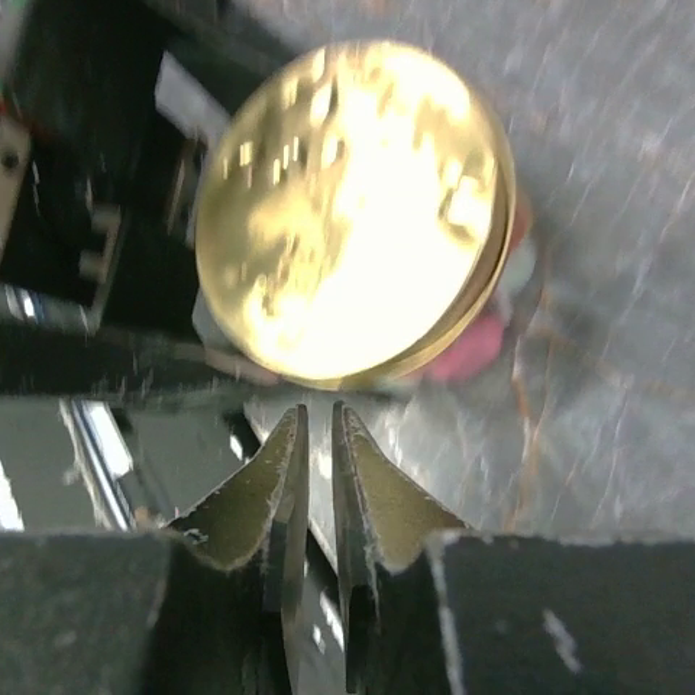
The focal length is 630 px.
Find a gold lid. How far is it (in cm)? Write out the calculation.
Pixel: (354, 184)
Opposite edges: (246, 352), (447, 67)
Apparent size = √((447 − 246)² + (352 − 67)²) = 349 px
Real size ≈ 8.0 cm
Depth = focal length × real size / apparent size = 630 × 8.0 / 349 = 14.4 cm
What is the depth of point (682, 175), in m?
0.175
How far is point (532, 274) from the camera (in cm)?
19.1
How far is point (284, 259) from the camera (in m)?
0.151
